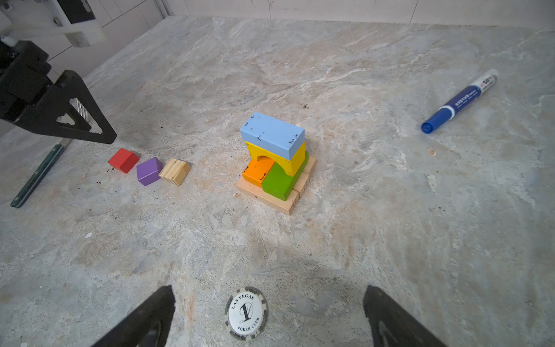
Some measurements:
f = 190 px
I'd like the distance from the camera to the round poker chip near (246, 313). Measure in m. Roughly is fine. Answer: Approx. 0.18 m.
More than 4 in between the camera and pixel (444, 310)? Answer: Yes.
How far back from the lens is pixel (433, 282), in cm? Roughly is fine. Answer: Approx. 17 cm.
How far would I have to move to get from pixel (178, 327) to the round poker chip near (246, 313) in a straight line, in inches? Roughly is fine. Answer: Approx. 3 in.
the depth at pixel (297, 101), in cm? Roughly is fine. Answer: Approx. 32 cm.
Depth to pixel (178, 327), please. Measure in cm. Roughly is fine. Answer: Approx. 19 cm.
